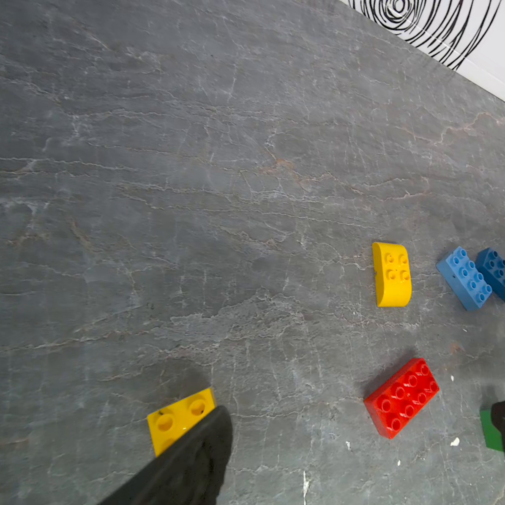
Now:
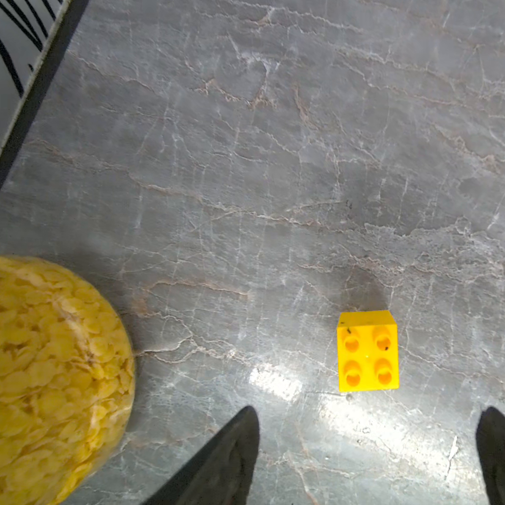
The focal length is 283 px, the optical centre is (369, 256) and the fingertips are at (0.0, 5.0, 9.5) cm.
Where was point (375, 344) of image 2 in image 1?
[189, 413]
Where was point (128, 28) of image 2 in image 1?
out of view
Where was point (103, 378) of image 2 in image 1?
out of view
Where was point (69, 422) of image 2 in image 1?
out of view
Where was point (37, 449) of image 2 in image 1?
out of view
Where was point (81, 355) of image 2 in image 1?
out of view
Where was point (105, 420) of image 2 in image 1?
out of view
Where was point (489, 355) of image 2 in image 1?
[312, 386]
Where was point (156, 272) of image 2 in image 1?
out of view
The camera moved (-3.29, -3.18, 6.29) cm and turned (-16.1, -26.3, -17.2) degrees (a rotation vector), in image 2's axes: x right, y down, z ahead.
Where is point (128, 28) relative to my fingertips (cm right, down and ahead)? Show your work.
In image 1: out of view, so can't triangulate
Depth by eye ≈ 17.5 cm
Right of the camera ≈ -14.9 cm
Down from the camera ≈ -13.3 cm
Offset = (right, down, depth) - fingertips = (-14.9, -13.3, 17.5) - (0.0, 5.0, 9.5) = (-14.9, -18.3, 8.0) cm
Between the fingers? no
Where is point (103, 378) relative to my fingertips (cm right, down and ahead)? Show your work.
In image 1: out of view, so can't triangulate
Depth by eye ≈ 14.8 cm
Right of the camera ≈ -13.9 cm
Down from the camera ≈ 6.0 cm
Offset = (right, down, depth) - fingertips = (-13.9, 6.0, 14.8) - (0.0, 5.0, 9.5) = (-13.9, 1.0, 5.3) cm
Between the fingers? no
